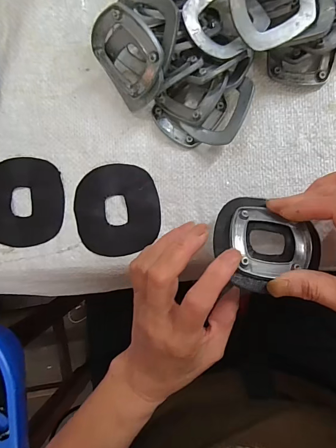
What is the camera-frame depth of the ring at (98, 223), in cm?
29.9
